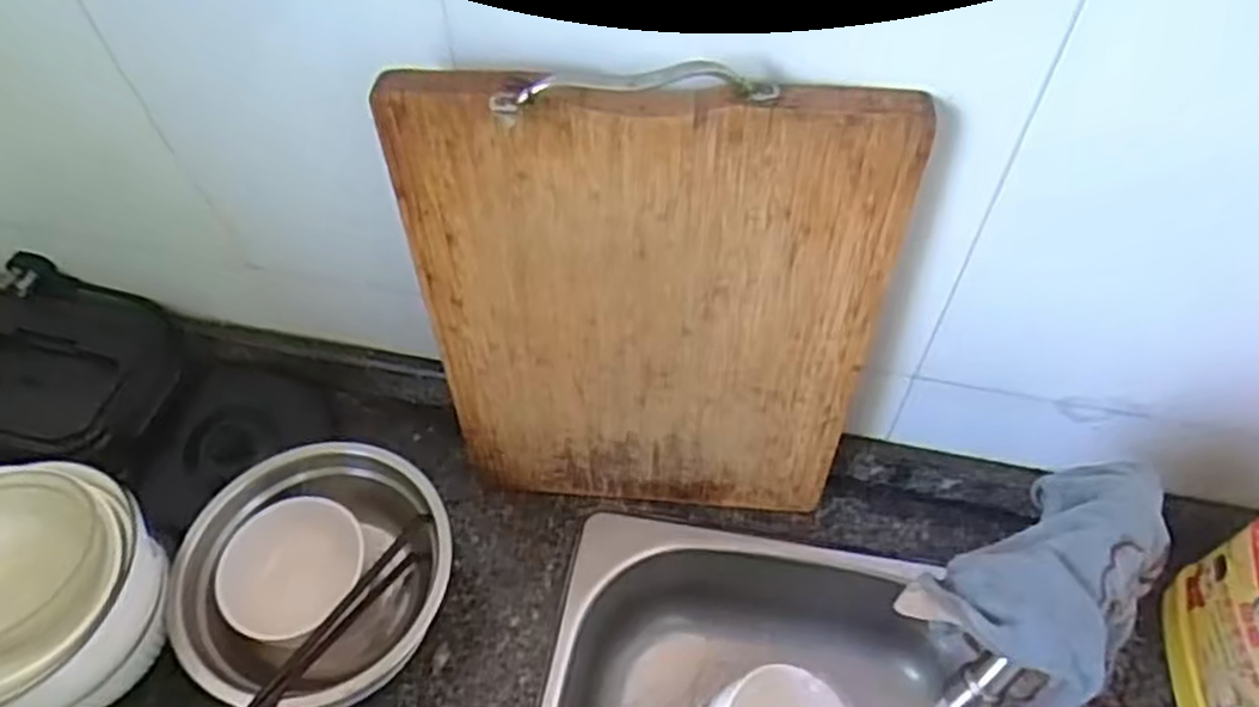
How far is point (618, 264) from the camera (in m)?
0.53
